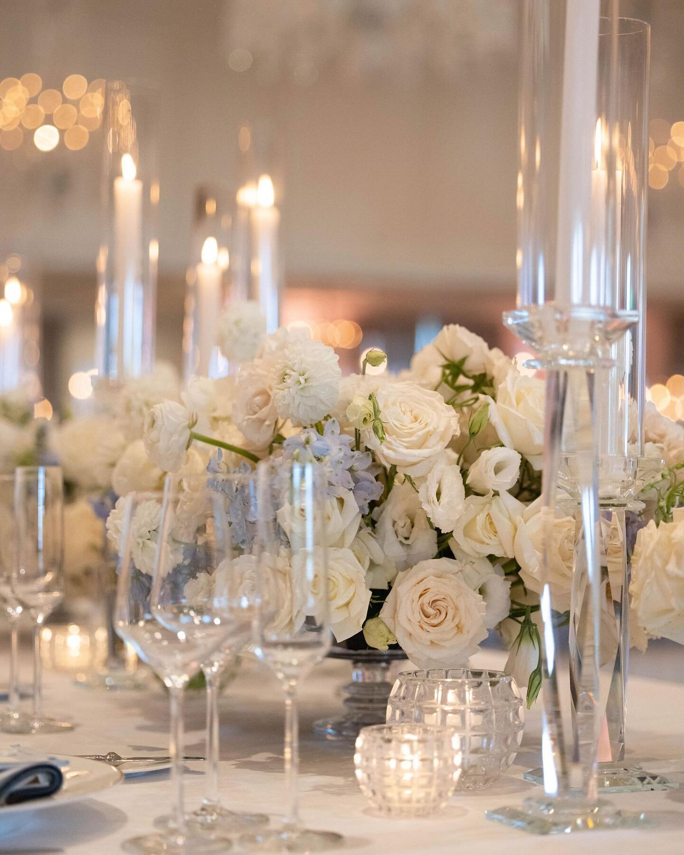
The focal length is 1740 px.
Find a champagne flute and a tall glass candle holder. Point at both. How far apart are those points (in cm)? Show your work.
Champagne flute: pixel (39, 566), depth ≈ 146.0 cm
Tall glass candle holder: pixel (128, 232), depth ≈ 174.6 cm
Gap across the image ≈ 31.5 cm
Depth gap = 174.6 − 146.0 = 28.6 cm
Total distance = √(gap across the image² + depth gap²) = √(31.5² + 28.6²) = 42.5 cm
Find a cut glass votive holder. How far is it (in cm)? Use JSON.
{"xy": [466, 715], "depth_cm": 119.9}
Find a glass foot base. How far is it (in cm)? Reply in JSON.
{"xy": [564, 816], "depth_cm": 108.4}
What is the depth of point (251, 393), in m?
1.362
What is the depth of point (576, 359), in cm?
111.1
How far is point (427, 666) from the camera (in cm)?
129.3
